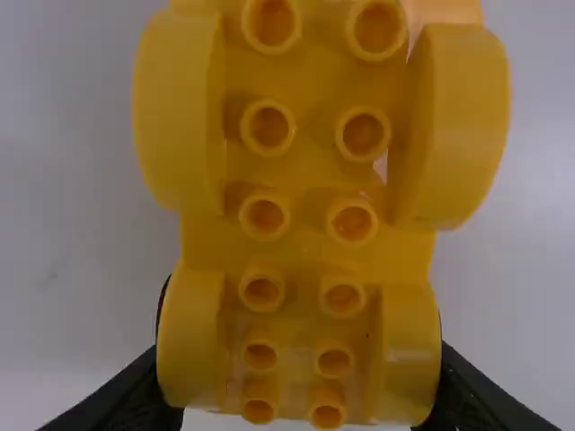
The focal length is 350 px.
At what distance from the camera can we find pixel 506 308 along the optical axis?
0.118 metres

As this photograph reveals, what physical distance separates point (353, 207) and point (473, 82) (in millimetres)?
28

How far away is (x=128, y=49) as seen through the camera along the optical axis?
0.269 feet

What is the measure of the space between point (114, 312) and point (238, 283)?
5.8 centimetres

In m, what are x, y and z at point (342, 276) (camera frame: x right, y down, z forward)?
(0.009, 0.011, 0.070)

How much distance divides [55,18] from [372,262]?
89 millimetres

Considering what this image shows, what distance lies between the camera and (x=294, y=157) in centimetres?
6.4

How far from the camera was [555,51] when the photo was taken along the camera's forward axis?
8.8cm

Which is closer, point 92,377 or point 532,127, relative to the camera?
point 532,127

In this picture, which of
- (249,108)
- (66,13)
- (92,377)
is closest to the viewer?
(249,108)

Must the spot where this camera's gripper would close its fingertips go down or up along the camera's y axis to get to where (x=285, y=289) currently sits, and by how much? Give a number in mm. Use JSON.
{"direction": "up", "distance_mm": 20}

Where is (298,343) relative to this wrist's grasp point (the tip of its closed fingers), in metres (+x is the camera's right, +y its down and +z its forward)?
(0.000, -0.007, -0.018)

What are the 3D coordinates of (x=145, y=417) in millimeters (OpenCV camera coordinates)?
(-30, 40, 71)

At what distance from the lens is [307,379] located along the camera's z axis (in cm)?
8.0

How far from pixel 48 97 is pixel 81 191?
0.024m

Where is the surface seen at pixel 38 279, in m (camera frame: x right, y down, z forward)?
(-0.076, 0.018, 0.102)

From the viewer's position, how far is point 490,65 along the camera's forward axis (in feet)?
0.173

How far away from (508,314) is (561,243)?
0.029m

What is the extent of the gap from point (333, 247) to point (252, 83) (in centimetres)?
3.4

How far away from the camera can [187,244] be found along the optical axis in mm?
72

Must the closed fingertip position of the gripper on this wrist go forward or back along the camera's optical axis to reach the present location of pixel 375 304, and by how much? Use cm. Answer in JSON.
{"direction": "back", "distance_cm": 2.1}

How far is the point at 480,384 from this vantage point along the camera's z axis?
0.206 feet

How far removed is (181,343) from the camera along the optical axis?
0.069 meters

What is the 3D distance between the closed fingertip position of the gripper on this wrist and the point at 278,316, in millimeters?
24

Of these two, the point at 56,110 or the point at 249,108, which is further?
the point at 56,110

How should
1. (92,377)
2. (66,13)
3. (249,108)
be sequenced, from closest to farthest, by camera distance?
(249,108), (66,13), (92,377)
